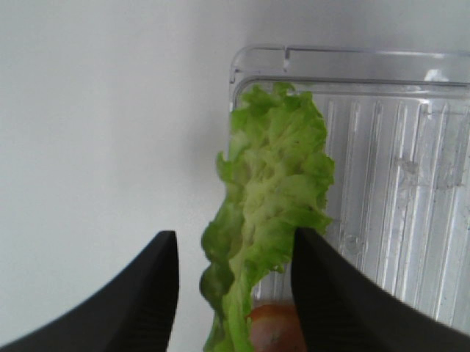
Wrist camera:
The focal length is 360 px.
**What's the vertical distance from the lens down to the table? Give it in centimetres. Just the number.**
18.5

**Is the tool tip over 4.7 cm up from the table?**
yes

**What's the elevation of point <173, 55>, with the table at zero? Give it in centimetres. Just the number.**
0.0

